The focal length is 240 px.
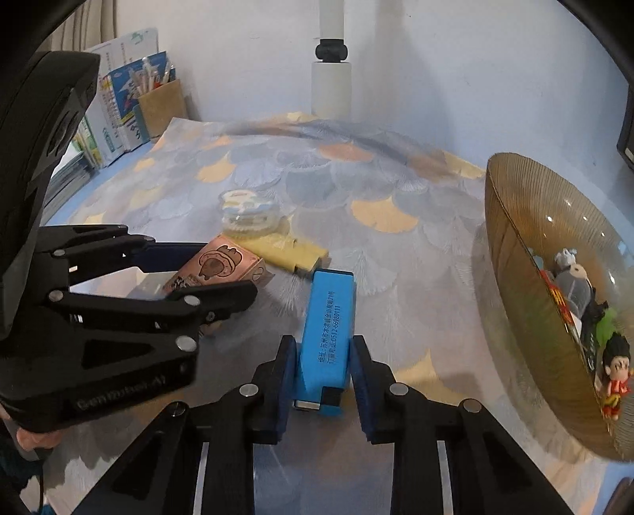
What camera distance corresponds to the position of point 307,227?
0.599ft

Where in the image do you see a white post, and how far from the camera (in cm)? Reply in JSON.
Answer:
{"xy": [331, 83], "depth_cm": 20.3}

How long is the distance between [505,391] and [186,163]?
39.8cm

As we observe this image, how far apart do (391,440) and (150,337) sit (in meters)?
0.085

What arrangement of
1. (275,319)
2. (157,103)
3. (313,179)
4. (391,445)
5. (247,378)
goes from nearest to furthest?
(391,445) < (247,378) < (275,319) < (313,179) < (157,103)

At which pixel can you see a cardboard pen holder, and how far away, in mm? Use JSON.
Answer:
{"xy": [162, 107], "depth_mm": 307}

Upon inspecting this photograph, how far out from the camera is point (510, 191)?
0.141 meters

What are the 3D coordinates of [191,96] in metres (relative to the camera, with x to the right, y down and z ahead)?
(-0.272, -0.392, 0.357)

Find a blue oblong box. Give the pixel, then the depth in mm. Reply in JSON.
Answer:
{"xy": [331, 313], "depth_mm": 124}

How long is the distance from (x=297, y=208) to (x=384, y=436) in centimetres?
17.5

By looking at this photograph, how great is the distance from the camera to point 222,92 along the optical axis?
13.05 inches

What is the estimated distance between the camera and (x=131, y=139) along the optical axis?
338 mm

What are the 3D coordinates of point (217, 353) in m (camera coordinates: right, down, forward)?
(-0.057, 0.041, 0.124)

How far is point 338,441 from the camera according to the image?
97 millimetres

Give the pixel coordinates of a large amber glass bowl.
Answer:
[511,246]

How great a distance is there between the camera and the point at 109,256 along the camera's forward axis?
0.098 meters

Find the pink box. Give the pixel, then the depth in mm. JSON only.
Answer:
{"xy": [217, 264], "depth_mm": 135}

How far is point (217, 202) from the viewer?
0.669ft

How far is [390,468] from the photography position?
0.285 feet

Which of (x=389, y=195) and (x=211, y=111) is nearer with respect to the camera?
(x=389, y=195)

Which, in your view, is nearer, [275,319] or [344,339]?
[344,339]

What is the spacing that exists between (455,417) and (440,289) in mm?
99
